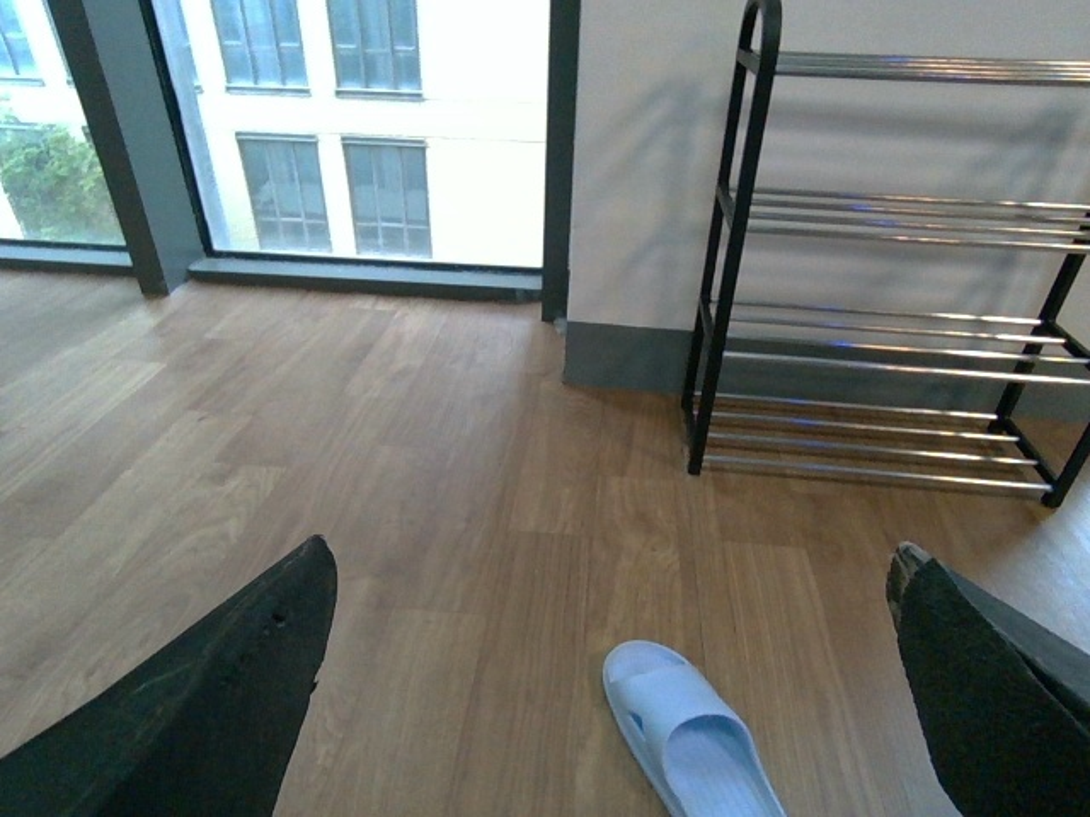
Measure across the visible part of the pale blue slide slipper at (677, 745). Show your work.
Actual span ≈ 8.5 cm
Edges: (643, 767), (731, 712)
Span in the image = sqrt((731 - 643)^2 + (767 - 712)^2) = 104 px
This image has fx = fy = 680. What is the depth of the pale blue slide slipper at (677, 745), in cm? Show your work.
Distance from the camera = focal length * actual span / span in the image = 680 * 8.5 / 104 = 55.6 cm
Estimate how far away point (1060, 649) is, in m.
0.075
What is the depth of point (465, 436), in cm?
100.2
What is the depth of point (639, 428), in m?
1.014
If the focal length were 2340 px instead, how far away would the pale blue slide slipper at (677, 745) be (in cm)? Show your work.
Distance from the camera = focal length * actual span / span in the image = 2340 * 8.5 / 104 = 191.2 cm
